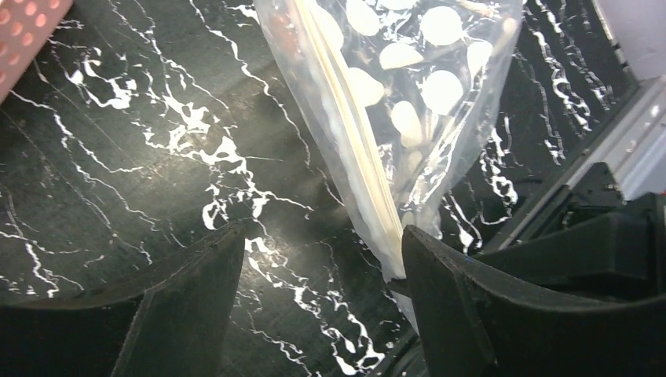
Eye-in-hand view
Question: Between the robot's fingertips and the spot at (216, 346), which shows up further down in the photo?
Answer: The spot at (216, 346)

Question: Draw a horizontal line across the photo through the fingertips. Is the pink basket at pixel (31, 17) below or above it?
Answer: Above

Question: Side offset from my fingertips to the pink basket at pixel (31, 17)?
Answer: Left: 17.4 centimeters

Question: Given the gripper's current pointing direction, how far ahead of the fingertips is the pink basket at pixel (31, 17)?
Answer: 12.6 centimeters

